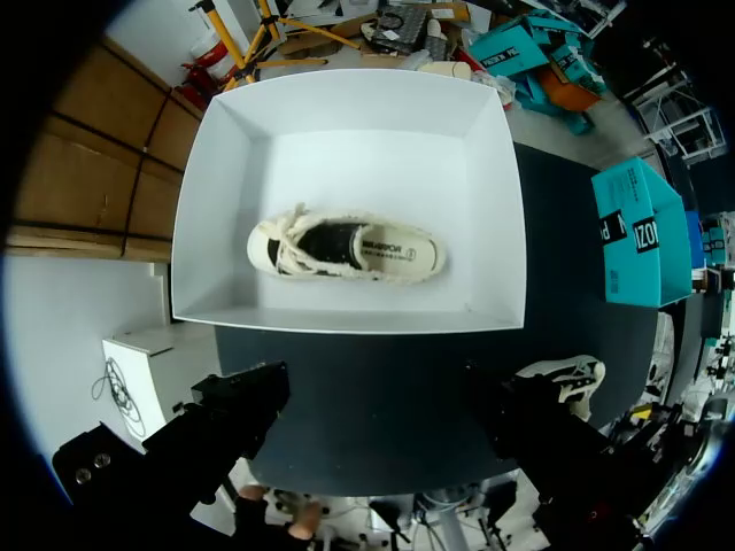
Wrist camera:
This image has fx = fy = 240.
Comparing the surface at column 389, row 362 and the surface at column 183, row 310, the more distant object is the surface at column 389, row 362.
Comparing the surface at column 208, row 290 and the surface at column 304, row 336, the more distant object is the surface at column 304, row 336.
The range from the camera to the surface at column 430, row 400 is 34.8 cm.
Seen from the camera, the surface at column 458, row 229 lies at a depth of 34.5 cm.
